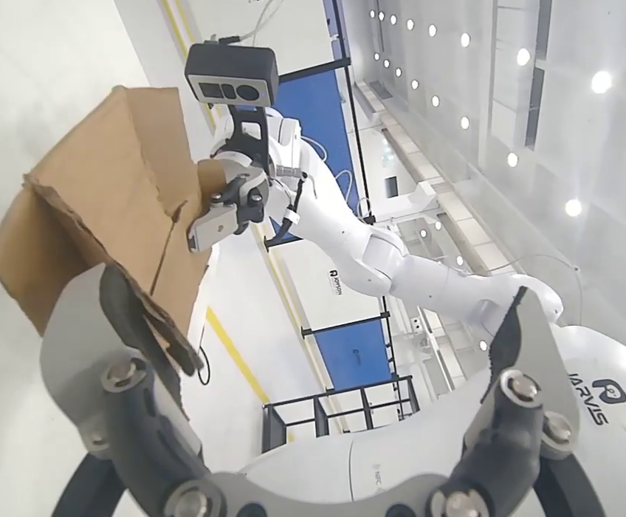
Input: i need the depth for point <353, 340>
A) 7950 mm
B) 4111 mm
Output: B
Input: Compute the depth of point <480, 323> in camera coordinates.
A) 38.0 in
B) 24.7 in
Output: B
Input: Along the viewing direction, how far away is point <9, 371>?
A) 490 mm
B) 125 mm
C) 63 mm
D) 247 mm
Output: D
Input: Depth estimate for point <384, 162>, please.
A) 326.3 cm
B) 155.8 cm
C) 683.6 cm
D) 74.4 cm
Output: C
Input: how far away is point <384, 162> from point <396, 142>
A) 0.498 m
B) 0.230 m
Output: A
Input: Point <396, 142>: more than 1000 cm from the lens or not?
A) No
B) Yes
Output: A
